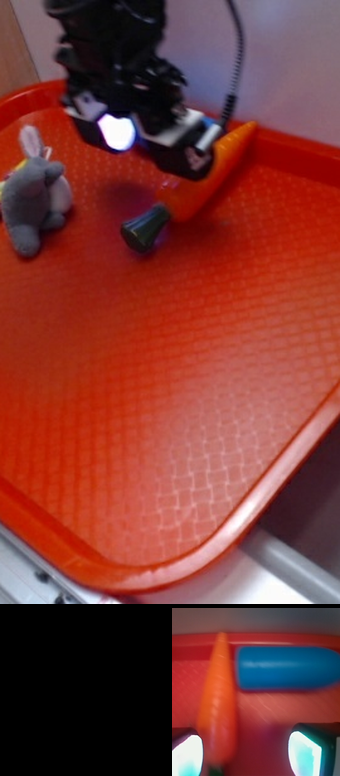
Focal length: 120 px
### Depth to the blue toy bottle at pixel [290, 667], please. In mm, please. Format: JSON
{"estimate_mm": 95}

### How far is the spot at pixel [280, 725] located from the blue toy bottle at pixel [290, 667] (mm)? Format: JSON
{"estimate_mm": 51}

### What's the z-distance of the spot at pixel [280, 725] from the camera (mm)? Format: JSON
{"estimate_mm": 108}

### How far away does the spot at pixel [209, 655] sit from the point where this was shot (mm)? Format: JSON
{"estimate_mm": 113}

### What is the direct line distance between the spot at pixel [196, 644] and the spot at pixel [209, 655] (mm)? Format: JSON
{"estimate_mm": 16}

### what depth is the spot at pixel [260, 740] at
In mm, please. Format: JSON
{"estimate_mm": 104}

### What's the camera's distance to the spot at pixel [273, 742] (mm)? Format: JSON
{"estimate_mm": 105}

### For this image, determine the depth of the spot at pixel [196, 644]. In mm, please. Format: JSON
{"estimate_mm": 105}

